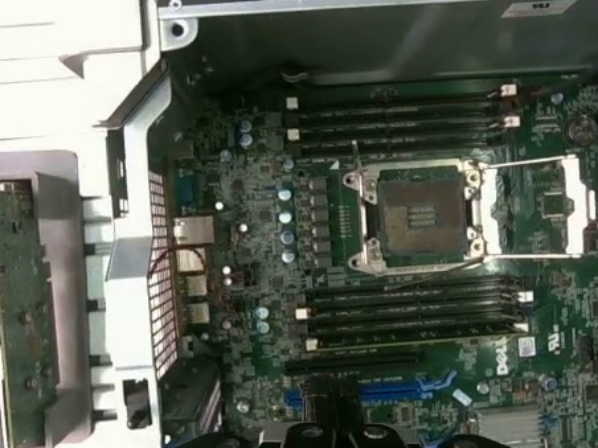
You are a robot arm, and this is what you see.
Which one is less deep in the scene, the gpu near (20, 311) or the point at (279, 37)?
The point at (279, 37), by the look of it.
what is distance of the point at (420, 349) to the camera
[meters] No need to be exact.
Roughly 0.35 metres.
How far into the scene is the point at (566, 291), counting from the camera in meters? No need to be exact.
The camera is 0.36 metres from the point at (566, 291).
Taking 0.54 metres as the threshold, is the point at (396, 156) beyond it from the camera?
No.
